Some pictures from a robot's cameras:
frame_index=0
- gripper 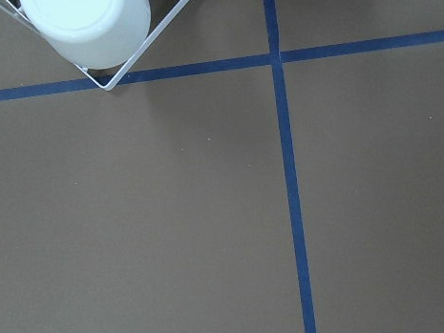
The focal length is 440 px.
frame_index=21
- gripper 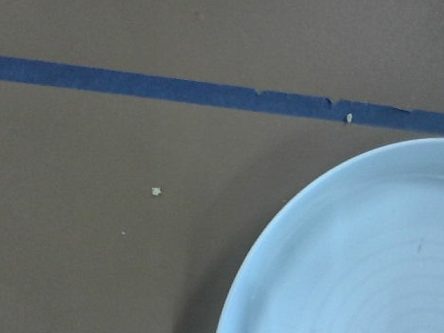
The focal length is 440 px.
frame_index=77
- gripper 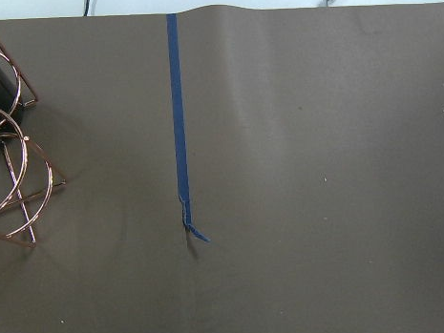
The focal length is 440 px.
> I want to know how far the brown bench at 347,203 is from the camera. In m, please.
0.42 metres
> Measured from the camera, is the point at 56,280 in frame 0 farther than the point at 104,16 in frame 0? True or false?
True
